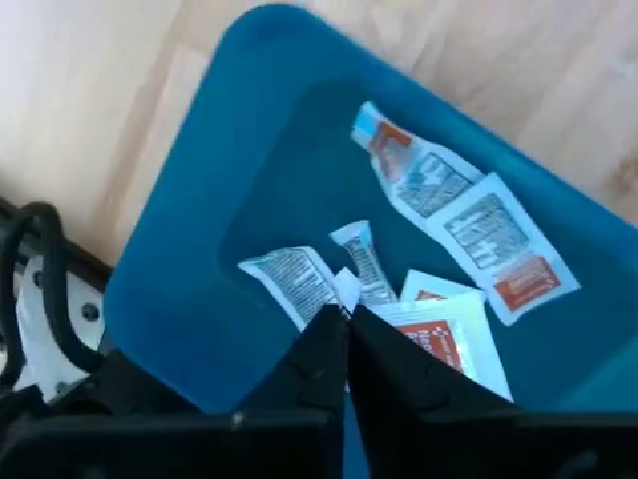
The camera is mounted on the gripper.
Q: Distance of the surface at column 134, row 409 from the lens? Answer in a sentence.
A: The camera is 15.2 centimeters from the surface at column 134, row 409.
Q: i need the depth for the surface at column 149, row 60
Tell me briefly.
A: Close to 18.9 centimeters.
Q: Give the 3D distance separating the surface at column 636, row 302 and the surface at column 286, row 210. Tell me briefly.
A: Close to 14.0 centimeters.
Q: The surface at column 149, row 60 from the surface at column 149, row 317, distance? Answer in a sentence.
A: My estimate is 11.4 centimeters.
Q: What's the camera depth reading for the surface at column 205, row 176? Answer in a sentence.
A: I'd estimate 18.6 centimeters.
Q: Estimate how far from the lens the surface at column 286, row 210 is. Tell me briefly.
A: 18.4 centimeters or so.
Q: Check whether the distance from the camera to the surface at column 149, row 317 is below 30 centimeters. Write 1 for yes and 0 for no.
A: 1
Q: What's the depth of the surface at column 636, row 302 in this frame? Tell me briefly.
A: 16.8 centimeters from the camera.
